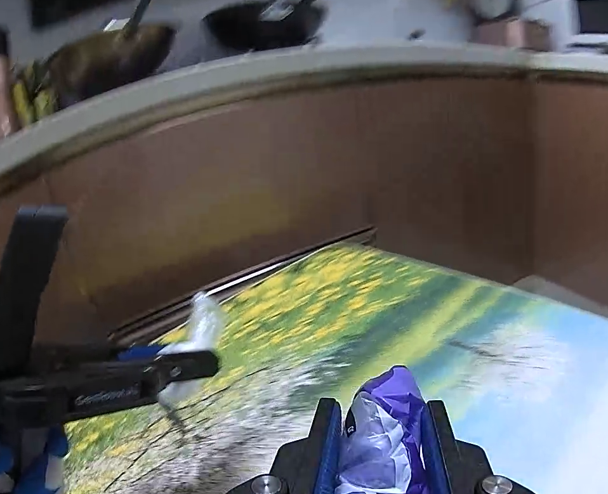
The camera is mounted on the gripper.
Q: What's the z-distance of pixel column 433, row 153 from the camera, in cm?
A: 84.3 cm
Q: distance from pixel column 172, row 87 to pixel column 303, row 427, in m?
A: 0.541 m
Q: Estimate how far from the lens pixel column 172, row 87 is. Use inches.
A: 22.8 in
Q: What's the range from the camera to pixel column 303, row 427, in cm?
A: 31.7 cm
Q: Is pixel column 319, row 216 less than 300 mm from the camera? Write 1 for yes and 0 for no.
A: 0
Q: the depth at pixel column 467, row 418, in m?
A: 0.279 m
